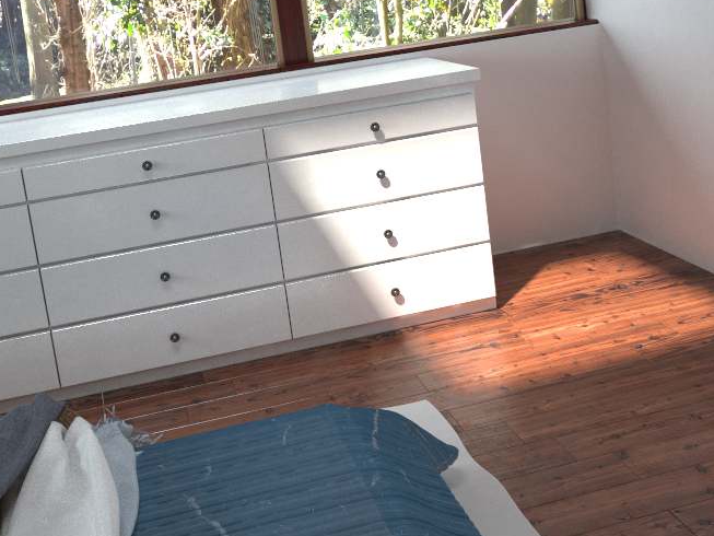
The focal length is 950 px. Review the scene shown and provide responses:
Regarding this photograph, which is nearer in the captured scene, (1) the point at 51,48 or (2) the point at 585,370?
(2) the point at 585,370

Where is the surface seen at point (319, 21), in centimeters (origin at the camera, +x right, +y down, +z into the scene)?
(-15, -99, 377)

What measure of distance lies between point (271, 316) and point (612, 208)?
1716mm

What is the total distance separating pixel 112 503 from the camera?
1.79 metres

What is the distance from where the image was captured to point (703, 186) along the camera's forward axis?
3.54 meters

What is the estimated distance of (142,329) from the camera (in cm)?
320

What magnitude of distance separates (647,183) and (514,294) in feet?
2.56

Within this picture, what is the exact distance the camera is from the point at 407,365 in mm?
3180

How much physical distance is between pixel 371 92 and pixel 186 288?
898 millimetres

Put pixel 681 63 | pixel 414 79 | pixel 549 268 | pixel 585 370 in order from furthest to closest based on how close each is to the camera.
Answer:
1. pixel 549 268
2. pixel 681 63
3. pixel 414 79
4. pixel 585 370

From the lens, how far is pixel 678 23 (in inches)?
135

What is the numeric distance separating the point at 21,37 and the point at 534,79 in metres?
2.07

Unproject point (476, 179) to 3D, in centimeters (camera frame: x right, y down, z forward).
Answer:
(42, -31, 336)

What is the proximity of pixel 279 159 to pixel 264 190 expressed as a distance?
118 millimetres

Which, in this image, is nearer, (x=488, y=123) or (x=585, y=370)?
(x=585, y=370)

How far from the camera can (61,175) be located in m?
2.99

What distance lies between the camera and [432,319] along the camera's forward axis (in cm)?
350

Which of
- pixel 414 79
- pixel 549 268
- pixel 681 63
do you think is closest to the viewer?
pixel 414 79

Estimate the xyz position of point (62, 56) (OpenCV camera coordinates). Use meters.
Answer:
(-1.13, -0.81, 3.56)

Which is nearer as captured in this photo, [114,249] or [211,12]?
[114,249]

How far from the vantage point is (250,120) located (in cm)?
312

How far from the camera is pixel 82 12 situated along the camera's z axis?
353 centimetres

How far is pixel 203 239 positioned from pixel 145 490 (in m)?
1.26
